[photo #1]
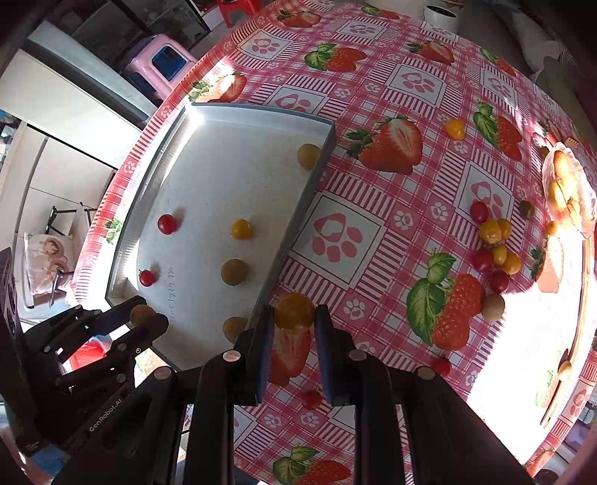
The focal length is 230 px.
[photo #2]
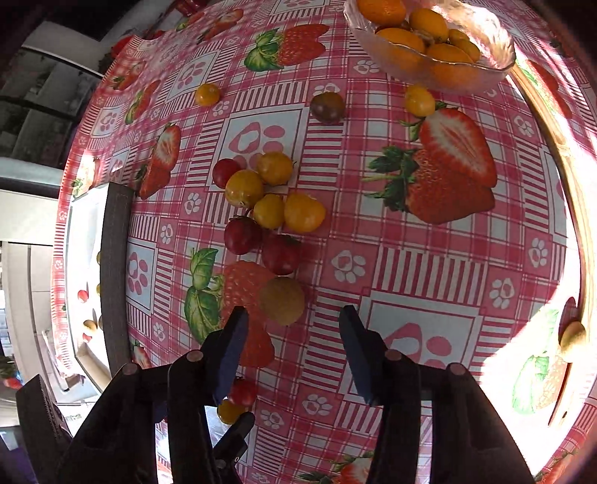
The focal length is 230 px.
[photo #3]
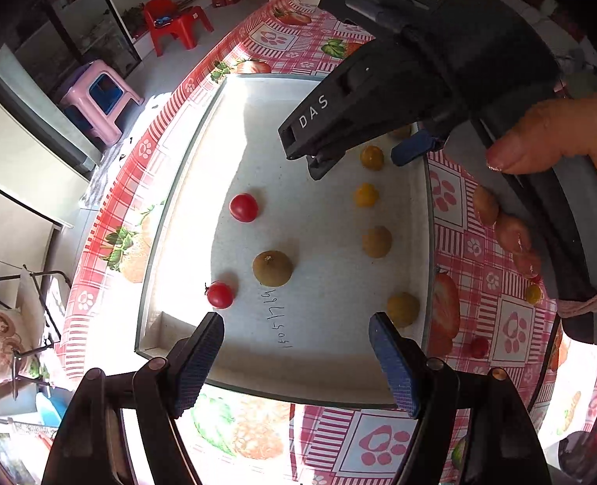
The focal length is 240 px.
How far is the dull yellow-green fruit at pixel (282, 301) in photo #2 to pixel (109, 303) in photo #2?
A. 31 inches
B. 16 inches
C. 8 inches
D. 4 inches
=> C.
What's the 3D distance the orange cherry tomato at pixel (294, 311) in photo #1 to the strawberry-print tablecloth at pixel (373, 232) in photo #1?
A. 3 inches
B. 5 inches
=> B.
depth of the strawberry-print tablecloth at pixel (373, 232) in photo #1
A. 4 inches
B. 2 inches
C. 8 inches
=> C.
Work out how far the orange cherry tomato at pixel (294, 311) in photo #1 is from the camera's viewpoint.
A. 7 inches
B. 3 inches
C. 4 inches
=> C.
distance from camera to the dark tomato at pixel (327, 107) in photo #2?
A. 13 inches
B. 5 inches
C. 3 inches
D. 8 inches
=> B.
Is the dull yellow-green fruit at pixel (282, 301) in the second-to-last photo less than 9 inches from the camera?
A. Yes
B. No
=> A.
